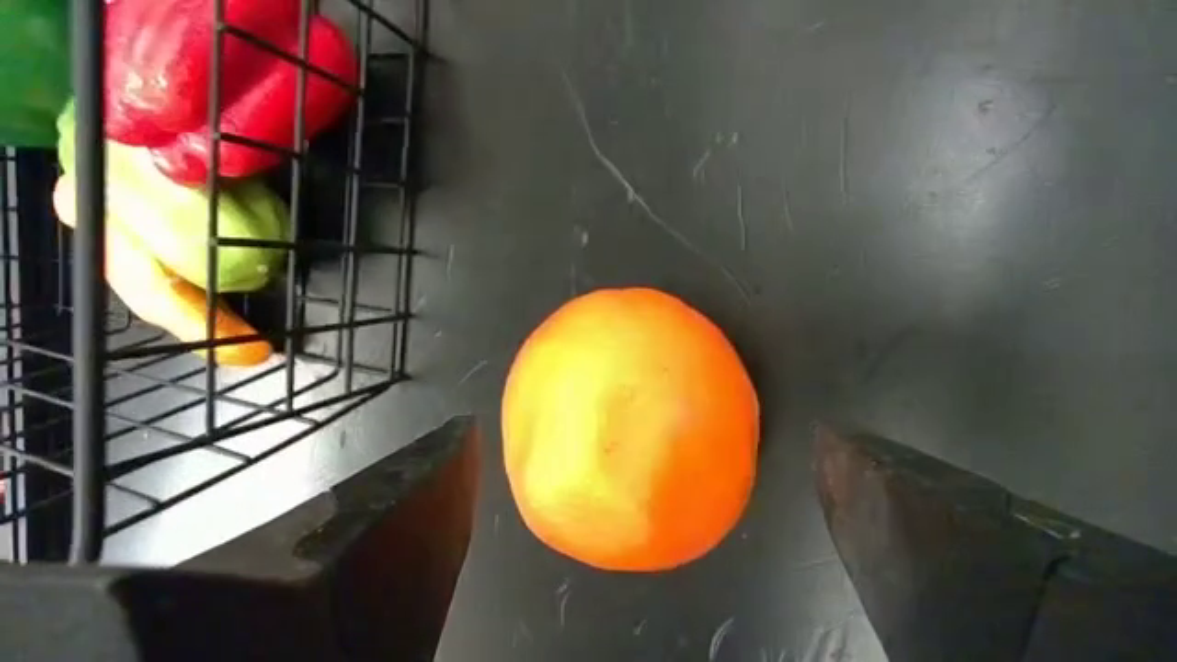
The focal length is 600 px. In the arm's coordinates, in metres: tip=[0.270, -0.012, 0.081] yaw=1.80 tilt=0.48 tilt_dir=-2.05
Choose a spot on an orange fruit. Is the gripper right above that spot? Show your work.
Orange fruit: at (631, 427)
Where the gripper would land: (674, 422)
Offset right in the image ≈ -0.007 m
Offset up in the image ≈ 0.000 m
Image right, in the arm's axes = (cos(yaw), sin(yaw)) = (cos(1.80), sin(1.80)) = (-0.227, 0.974)
Image up, in the arm's axes = (-sin(yaw), cos(yaw)) = (-0.974, -0.227)
Move = offset right · image right + offset up · image up = -0.007 · (-0.227, 0.974) + 0.000 · (-0.974, -0.227) = (0.002, -0.007) m
Target = tip + move = (0.270, -0.012) + (0.002, -0.007) = (0.272, -0.019) m
Distance to move = √(0.002² + (-0.007)²) = 0.007 m
Lined up (within 0.02 m)? 0.007 < 0.02, so yes
